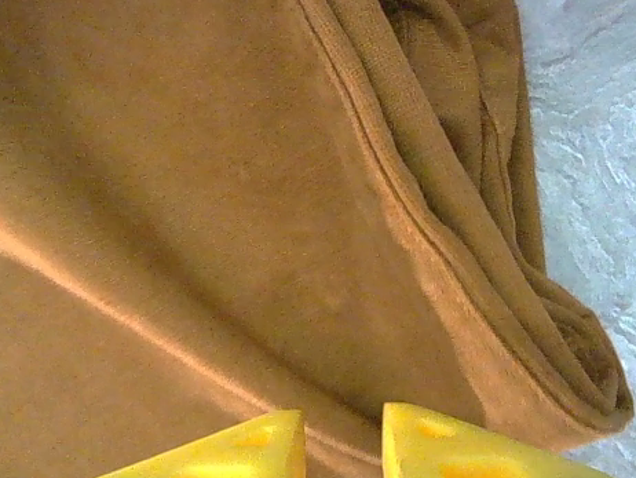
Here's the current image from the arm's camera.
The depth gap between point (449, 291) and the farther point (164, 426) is 36 millimetres.
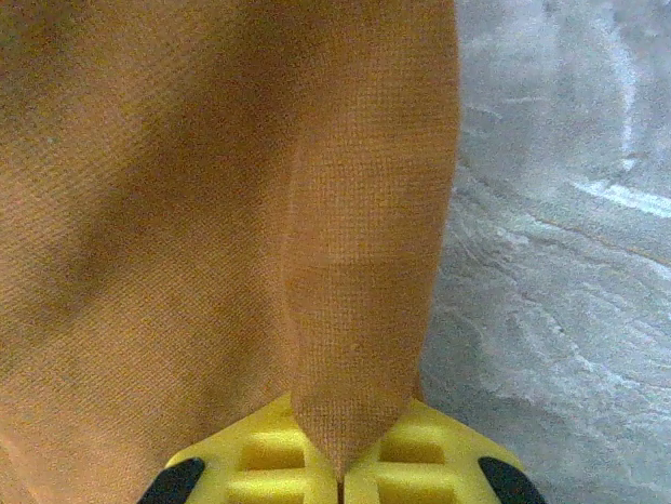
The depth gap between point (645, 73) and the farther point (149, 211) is 21 millimetres.
